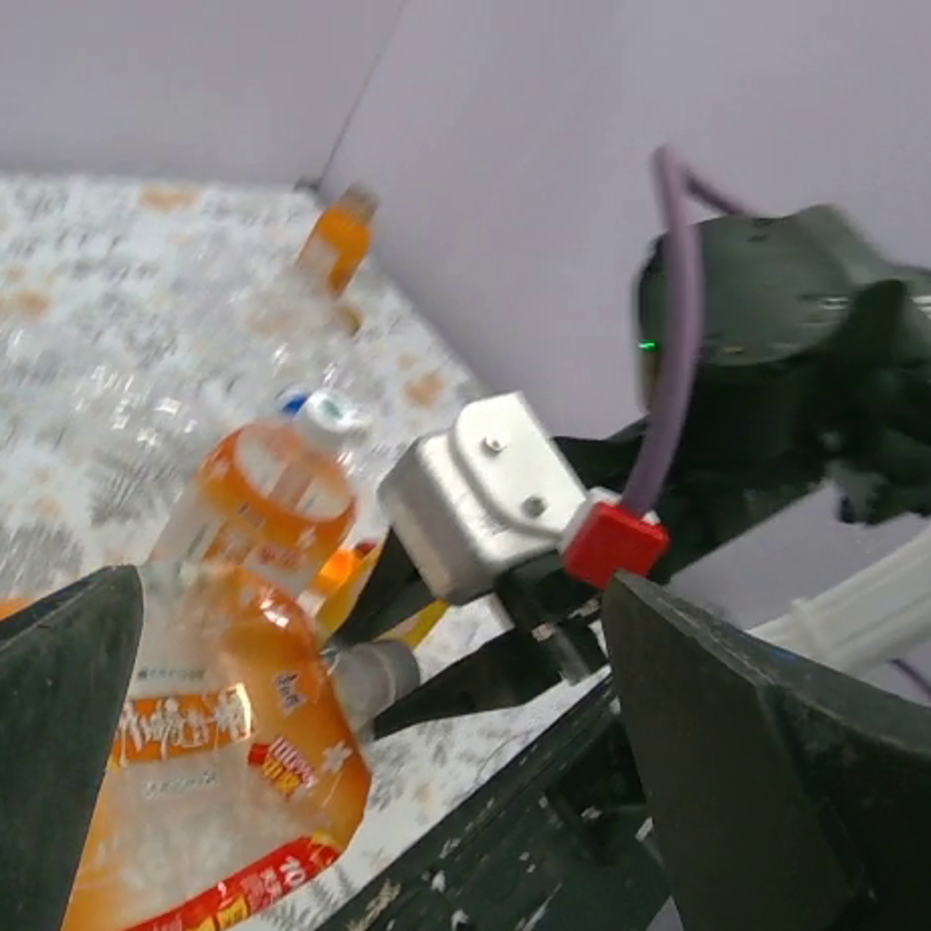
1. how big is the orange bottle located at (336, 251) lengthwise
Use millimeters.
Probably 111 mm.
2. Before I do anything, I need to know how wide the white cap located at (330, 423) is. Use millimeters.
Just about 33 mm.
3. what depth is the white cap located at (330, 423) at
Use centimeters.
It's roughly 42.6 cm from the lens.
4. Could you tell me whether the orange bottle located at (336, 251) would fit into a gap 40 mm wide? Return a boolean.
False
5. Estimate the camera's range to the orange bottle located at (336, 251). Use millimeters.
It's about 852 mm away.
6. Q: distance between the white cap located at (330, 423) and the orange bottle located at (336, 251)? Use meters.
Looks like 0.482 m.
